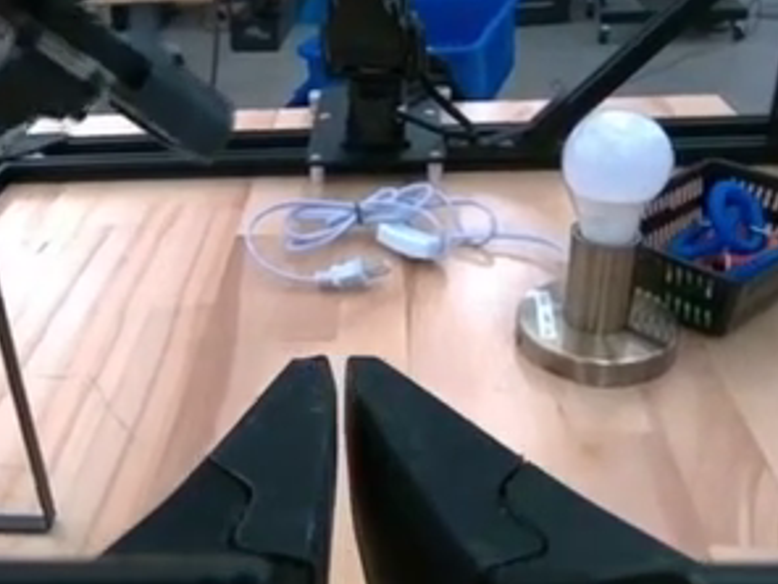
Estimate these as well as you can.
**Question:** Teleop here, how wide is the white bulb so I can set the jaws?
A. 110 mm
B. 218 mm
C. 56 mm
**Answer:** C. 56 mm

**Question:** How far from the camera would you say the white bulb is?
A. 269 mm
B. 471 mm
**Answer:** B. 471 mm

